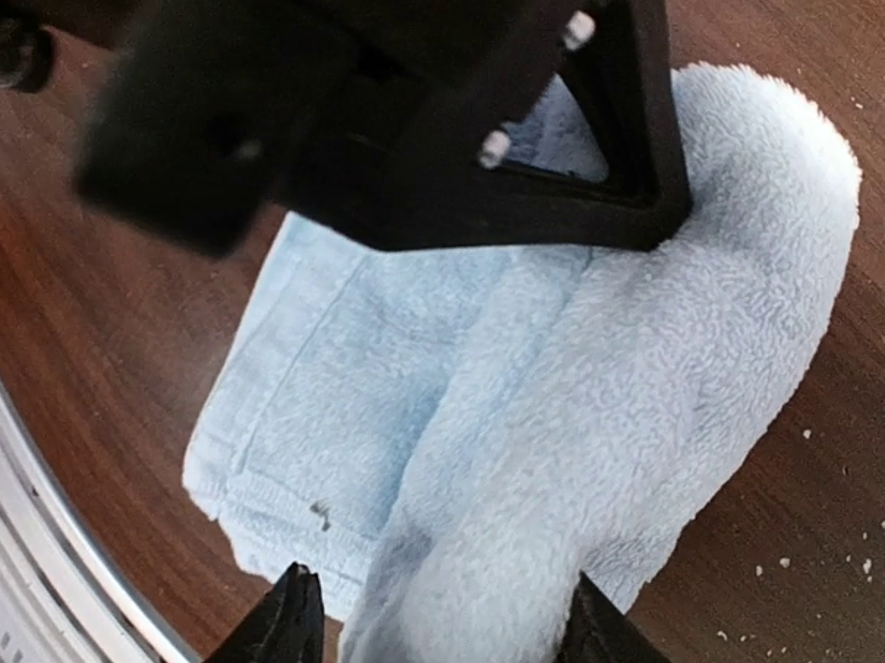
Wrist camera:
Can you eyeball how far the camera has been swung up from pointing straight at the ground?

about 8°

